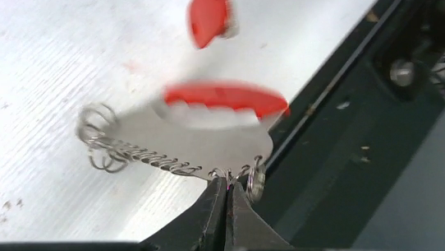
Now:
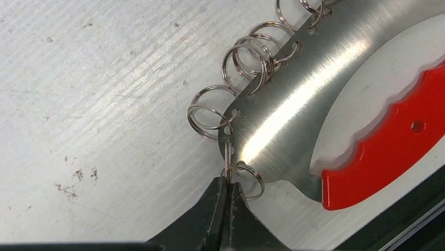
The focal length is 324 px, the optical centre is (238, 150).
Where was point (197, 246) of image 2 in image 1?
on the gripper
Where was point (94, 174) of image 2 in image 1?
[19, 203]
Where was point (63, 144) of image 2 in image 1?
out of view
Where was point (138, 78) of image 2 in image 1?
[44, 135]
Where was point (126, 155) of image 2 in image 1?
[42, 185]
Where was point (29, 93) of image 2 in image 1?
out of view
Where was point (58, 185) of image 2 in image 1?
out of view
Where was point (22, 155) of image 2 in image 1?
out of view
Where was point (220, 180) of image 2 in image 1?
on the gripper
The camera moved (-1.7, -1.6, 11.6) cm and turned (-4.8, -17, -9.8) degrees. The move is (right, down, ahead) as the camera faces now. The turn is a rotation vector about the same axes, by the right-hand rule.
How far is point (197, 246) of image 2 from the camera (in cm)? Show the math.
In image 1: it moves with the camera, so can't triangulate
Depth by eye ≈ 7.5 cm
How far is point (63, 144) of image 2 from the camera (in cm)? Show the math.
In image 1: out of view, so can't triangulate
Depth by eye ≈ 15.6 cm
